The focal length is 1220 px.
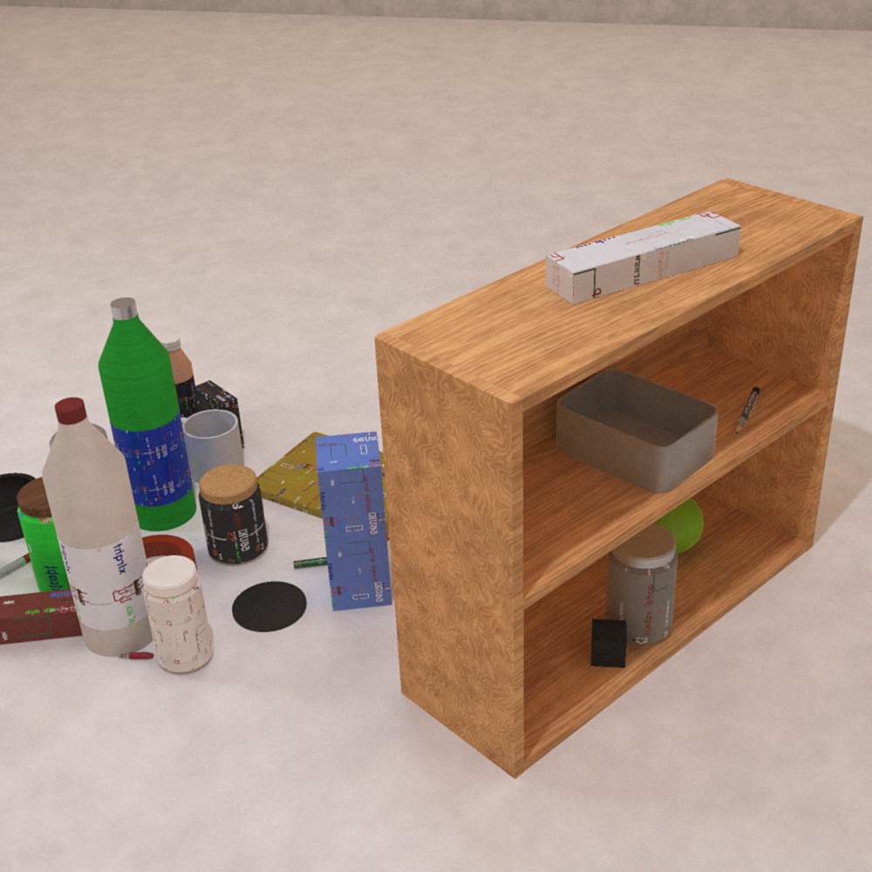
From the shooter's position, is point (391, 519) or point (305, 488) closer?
point (391, 519)

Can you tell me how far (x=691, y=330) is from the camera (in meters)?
1.47

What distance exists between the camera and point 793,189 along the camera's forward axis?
8.298 ft

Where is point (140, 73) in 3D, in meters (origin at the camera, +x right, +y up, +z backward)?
(-0.838, 1.029, -3.474)

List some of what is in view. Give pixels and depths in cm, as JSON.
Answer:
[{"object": "bottle", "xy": [97, 533], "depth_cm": 131.2}, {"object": "jar", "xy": [177, 614], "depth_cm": 132.6}]

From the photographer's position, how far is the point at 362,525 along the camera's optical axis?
139.4cm

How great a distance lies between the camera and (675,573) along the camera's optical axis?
4.367 ft

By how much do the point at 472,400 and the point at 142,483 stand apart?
0.68 m

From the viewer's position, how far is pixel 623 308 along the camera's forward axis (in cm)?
113.2

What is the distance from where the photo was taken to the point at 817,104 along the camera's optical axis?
9.826 feet

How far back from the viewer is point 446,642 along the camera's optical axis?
122.1 cm

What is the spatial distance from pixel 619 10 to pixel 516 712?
3.01 m

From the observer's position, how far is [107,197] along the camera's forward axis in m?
2.65

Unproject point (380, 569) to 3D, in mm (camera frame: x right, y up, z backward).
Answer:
(-65, -157, -1431)

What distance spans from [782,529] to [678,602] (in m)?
0.20

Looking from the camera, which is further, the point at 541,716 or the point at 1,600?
the point at 1,600

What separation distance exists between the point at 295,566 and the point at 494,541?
495mm

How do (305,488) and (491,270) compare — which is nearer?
(305,488)
